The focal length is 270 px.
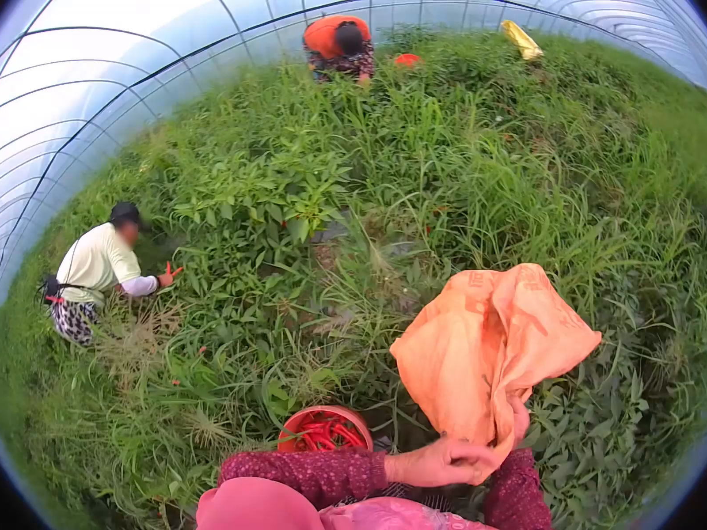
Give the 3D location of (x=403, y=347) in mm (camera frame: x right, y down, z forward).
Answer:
(95, 157, 496)

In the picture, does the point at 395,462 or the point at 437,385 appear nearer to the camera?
the point at 395,462

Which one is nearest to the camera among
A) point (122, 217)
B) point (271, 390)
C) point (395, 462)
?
point (395, 462)

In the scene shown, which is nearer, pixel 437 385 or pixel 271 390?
pixel 437 385

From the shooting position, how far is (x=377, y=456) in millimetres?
290

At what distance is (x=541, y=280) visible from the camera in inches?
22.60

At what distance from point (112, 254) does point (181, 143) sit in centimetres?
93.2

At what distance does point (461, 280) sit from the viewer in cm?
76.1

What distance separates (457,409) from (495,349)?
0.668 feet

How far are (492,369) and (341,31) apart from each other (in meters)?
2.002

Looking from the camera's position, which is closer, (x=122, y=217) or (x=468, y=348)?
(x=468, y=348)

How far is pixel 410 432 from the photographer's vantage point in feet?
3.214

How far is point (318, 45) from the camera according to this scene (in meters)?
1.527

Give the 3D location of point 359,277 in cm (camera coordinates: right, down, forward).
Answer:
(2.2, 4.5, 96.3)

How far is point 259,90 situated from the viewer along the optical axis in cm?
145.6

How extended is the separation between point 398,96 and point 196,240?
1414 mm

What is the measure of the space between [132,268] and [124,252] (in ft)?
0.269

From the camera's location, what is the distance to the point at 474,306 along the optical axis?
526 millimetres

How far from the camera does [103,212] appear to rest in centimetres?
131.7

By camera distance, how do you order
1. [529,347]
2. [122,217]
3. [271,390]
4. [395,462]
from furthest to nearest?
[122,217] > [271,390] > [529,347] > [395,462]

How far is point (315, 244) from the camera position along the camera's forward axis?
61.91 inches

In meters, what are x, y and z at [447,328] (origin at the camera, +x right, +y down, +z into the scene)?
(0.167, 0.115, 0.459)

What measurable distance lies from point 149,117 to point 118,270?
293.3cm
